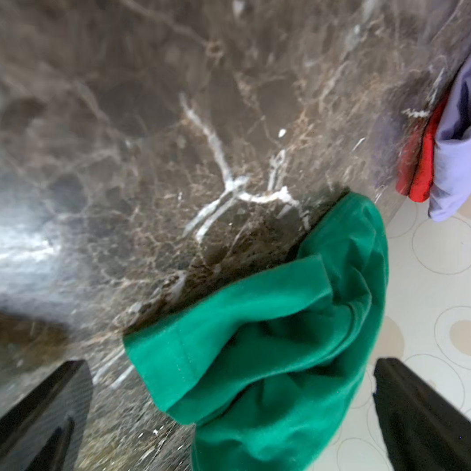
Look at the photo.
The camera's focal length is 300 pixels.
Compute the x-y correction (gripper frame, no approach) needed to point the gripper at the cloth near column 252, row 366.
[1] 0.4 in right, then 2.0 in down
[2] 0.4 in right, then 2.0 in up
[1]
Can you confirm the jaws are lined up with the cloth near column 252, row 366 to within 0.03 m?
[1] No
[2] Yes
[1]
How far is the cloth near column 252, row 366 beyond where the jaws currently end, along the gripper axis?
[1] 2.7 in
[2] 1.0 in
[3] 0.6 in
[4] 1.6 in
[4]
